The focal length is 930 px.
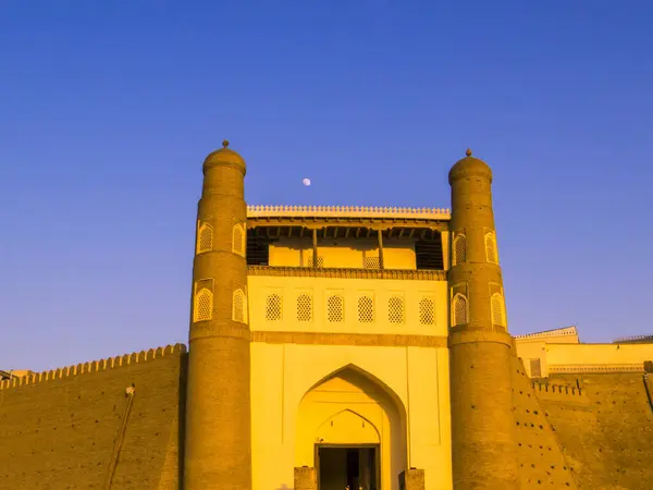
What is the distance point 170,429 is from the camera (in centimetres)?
2698

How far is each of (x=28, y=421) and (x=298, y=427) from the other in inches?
433

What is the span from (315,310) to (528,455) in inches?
297

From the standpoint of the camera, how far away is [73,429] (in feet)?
101

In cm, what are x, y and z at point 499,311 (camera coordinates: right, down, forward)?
(508, 197, 2753)

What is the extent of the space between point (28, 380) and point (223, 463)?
39.3ft

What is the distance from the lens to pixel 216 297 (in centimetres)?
2645

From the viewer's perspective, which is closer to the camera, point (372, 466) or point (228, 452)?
point (228, 452)

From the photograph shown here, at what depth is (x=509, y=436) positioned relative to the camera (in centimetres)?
2620

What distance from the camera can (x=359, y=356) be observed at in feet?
89.5

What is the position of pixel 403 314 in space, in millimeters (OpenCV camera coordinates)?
(2294, 2066, 27922)

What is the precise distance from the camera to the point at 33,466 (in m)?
31.5

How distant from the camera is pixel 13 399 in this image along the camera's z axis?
33.9 meters

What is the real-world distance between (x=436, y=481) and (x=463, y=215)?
7.97 meters

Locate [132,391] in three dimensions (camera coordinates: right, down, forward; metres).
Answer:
(-6.08, 4.58, 29.25)

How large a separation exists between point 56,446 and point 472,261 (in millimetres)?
15125

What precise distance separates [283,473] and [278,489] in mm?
461

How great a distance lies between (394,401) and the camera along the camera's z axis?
90.3 feet

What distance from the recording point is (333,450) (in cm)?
3300
